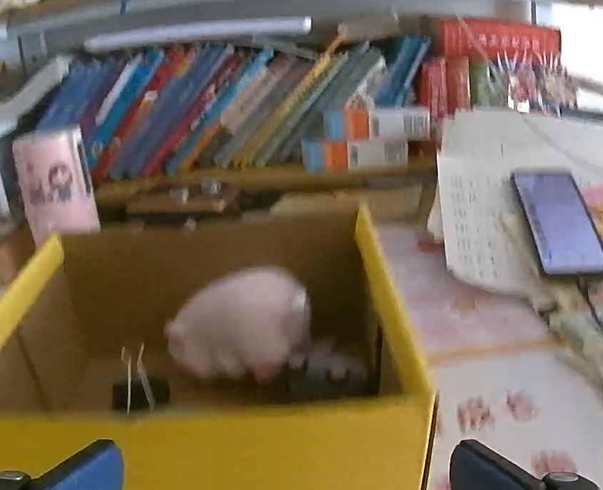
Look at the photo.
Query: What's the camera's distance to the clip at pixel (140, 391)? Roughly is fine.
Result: approx. 36 cm
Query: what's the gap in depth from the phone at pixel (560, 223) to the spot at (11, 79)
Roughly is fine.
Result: approx. 30 cm
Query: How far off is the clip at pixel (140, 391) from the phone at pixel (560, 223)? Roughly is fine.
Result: approx. 42 cm
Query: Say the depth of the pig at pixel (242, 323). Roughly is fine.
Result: approx. 34 cm
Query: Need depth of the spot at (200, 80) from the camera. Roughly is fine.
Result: approx. 73 cm
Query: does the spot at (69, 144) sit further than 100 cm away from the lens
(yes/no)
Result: no
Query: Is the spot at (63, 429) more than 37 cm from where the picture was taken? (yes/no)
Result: no
